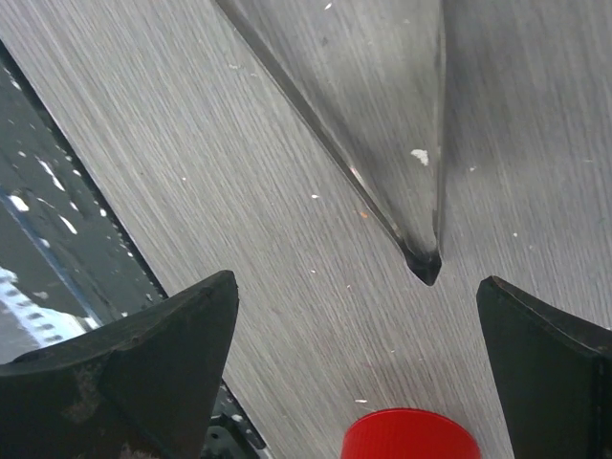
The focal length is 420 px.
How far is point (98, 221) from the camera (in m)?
0.262
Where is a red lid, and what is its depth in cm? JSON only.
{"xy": [398, 432], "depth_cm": 28.2}
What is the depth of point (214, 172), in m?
0.235
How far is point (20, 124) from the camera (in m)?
0.239
